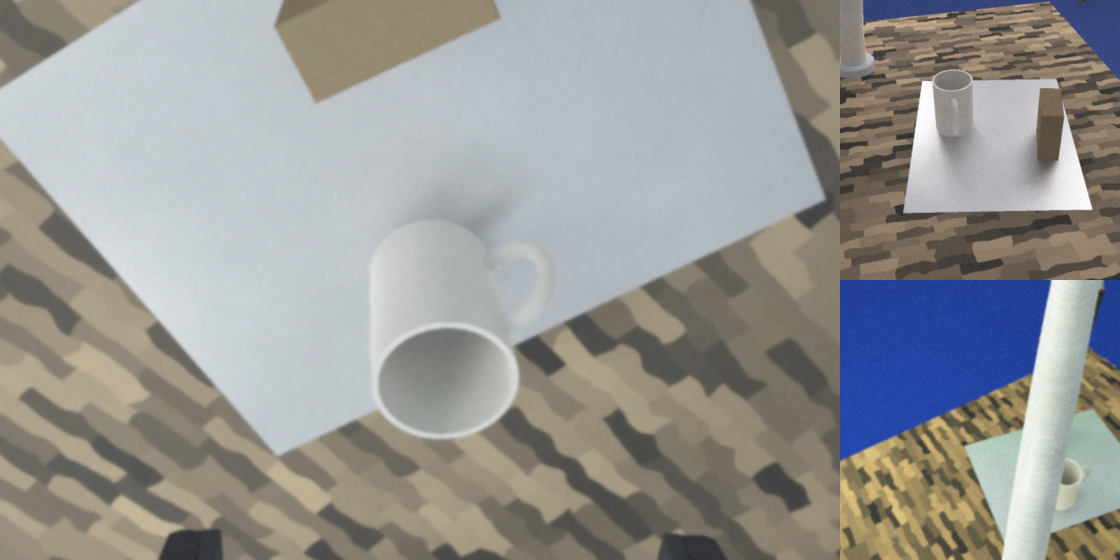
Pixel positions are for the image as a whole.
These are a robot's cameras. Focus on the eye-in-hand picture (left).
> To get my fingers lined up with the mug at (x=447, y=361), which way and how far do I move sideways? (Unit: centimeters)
right by 2.9 centimeters
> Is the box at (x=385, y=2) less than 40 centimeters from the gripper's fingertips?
yes
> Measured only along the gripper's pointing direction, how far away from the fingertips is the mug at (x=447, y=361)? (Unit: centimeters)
roughly 30.0 centimeters
